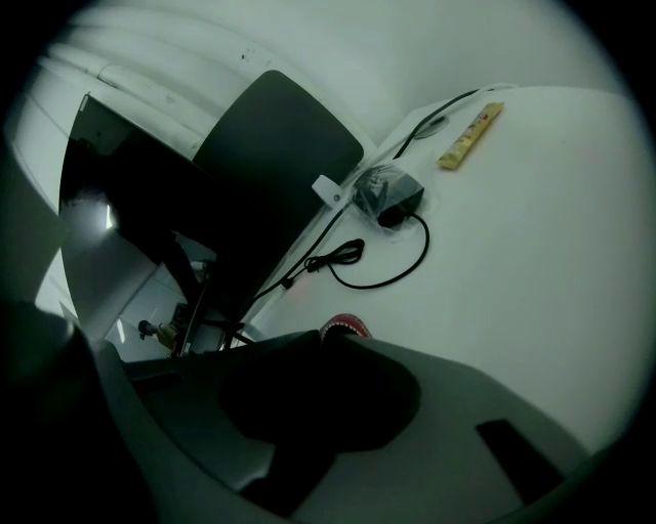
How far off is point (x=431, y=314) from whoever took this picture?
85 millimetres
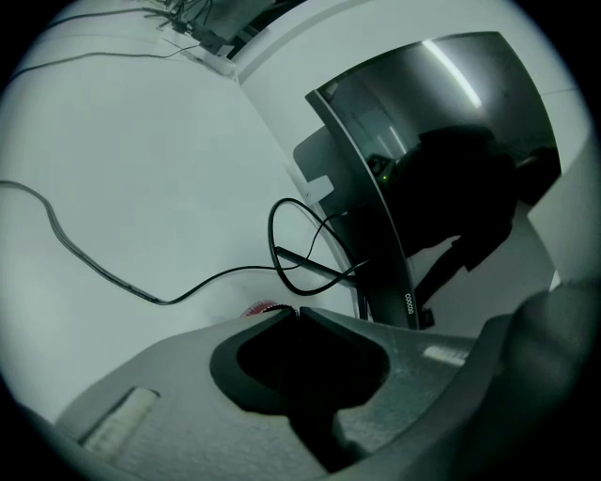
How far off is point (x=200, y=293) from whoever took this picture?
80 millimetres
